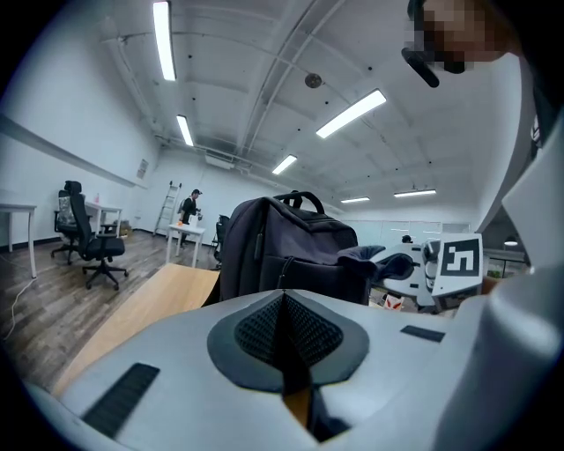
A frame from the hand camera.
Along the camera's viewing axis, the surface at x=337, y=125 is 1.7 m out.
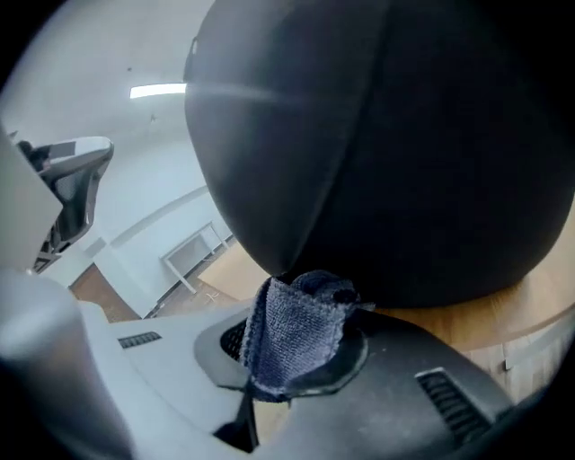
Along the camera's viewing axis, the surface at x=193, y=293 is 1.8 m out.
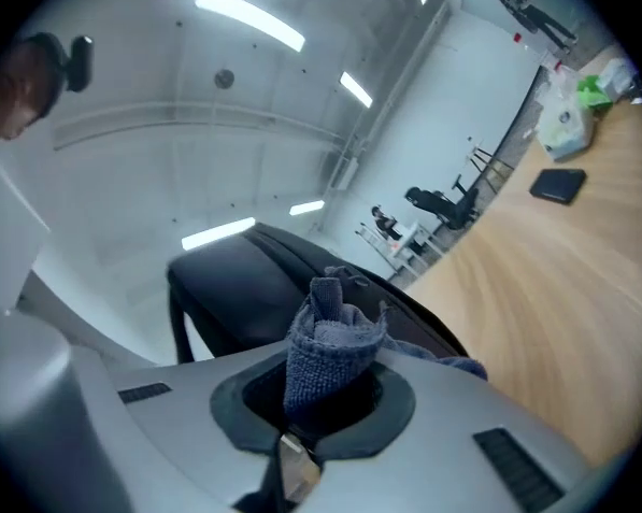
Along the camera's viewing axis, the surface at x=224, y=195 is 2.5 m out.
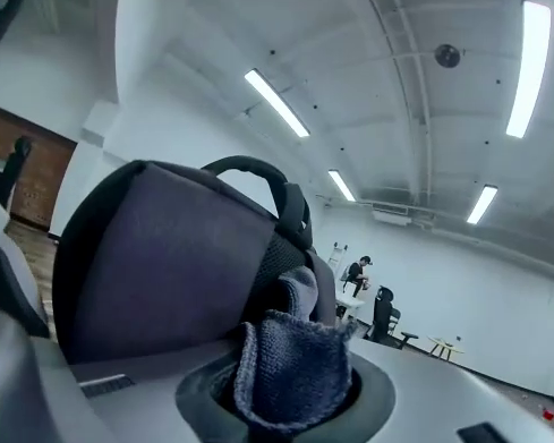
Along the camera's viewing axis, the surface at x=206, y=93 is 2.7 m out.
